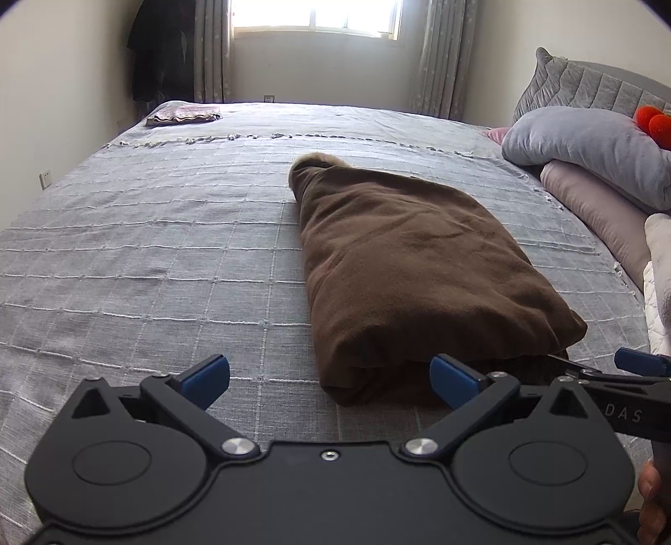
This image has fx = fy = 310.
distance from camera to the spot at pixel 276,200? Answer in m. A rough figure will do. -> Maybe 0.53 m.
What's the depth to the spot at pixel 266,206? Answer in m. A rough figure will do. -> The depth is 0.51 m.
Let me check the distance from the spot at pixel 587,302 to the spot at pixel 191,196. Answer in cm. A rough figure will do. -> approx 74 cm
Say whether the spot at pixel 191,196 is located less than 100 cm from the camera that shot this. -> Yes
